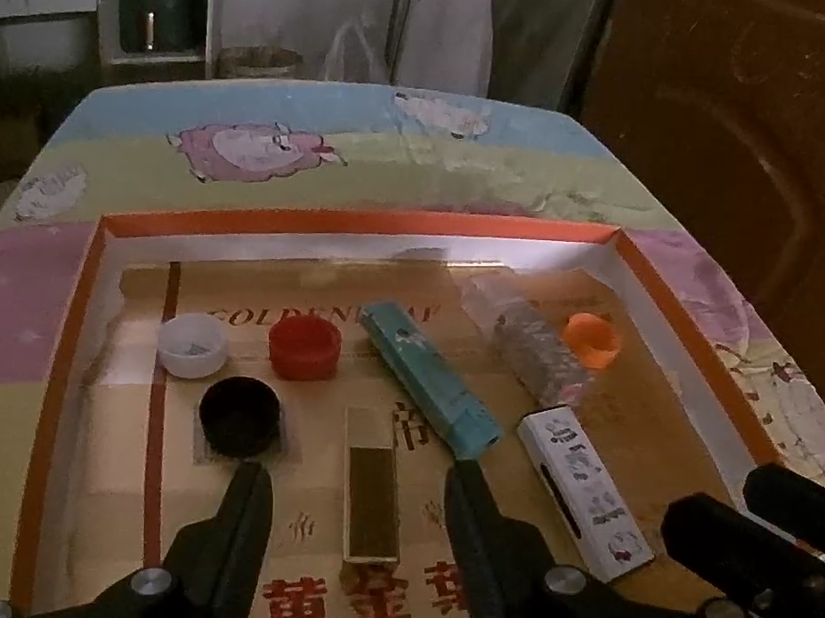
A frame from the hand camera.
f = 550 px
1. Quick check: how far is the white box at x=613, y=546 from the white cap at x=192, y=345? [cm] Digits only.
18.4
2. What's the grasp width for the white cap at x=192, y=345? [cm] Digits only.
2.9
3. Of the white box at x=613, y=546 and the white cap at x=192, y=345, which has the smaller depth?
white box
